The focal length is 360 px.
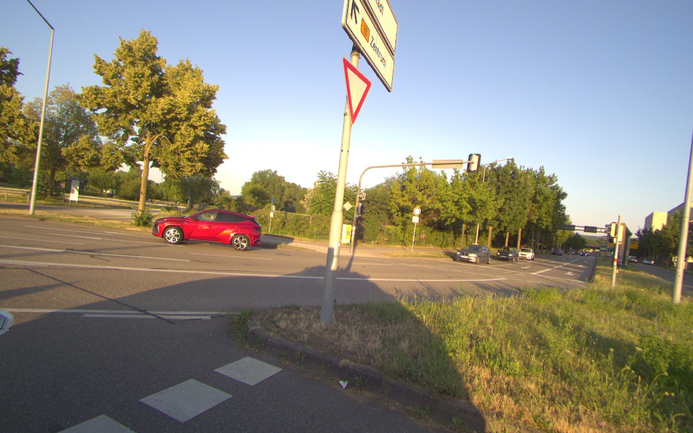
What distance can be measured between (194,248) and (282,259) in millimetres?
3621

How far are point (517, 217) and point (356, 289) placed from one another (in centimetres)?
4390

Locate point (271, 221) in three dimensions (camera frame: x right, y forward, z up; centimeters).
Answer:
(-660, 3089, 37)

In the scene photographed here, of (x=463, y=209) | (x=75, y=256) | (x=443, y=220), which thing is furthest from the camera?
(x=443, y=220)

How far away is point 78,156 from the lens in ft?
62.6

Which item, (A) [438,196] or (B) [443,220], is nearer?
(A) [438,196]

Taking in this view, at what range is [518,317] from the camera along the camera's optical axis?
21.0 ft

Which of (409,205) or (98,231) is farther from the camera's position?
(409,205)

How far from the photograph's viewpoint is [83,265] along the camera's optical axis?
7800 millimetres

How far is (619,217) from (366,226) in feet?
63.7

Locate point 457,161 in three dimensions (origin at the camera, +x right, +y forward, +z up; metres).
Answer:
(5.88, 19.23, 3.38)

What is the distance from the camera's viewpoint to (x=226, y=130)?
76.4 feet

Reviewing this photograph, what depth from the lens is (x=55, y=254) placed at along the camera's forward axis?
28.7ft

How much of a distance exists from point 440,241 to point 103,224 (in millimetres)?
33535

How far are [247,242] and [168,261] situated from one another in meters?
5.61

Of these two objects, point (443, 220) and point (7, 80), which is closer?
point (7, 80)

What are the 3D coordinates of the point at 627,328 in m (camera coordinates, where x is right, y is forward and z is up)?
(5.42, 6.91, -1.91)

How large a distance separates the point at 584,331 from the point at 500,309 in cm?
139

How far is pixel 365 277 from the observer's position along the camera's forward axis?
465 inches

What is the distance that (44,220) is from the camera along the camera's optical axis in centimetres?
1757

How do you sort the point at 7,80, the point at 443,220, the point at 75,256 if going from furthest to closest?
the point at 443,220, the point at 7,80, the point at 75,256

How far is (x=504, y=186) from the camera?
41.5 m

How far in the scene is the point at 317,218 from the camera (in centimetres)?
3066
